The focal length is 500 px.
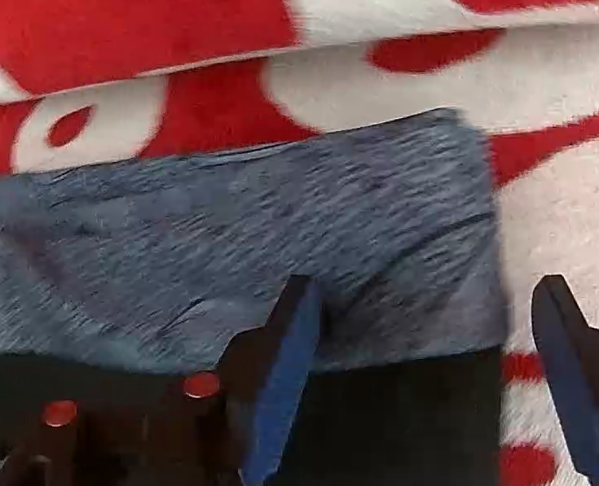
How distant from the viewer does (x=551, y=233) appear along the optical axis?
124mm

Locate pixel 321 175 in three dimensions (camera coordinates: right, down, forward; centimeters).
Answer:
(0.6, -1.9, 14.2)

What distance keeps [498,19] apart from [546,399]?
0.104 meters

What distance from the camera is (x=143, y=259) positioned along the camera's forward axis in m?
0.169

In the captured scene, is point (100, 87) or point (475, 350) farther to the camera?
point (100, 87)

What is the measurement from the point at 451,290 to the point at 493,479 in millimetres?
56

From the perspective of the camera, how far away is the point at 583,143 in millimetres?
121

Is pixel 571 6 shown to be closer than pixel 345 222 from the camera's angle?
Yes

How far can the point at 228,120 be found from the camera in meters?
0.182

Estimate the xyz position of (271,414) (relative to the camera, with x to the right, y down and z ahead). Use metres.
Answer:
(-0.006, 0.032, 0.091)

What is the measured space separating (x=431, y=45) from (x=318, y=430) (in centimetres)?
12.2

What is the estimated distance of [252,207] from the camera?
150mm

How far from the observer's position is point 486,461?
12.1 centimetres

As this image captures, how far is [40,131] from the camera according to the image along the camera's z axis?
0.256 m

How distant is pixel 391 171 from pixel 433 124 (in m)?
0.018

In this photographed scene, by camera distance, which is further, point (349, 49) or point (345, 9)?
point (349, 49)

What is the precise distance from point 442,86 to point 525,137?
31 millimetres

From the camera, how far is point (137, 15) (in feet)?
0.485

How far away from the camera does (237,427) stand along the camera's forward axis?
0.083 m

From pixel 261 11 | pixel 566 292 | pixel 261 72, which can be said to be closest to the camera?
pixel 566 292

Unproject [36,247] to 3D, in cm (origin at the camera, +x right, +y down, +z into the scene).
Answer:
(-11.3, 0.7, 19.4)

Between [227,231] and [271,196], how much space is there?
1.8 cm

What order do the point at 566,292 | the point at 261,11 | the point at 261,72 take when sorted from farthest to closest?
the point at 261,72 → the point at 261,11 → the point at 566,292
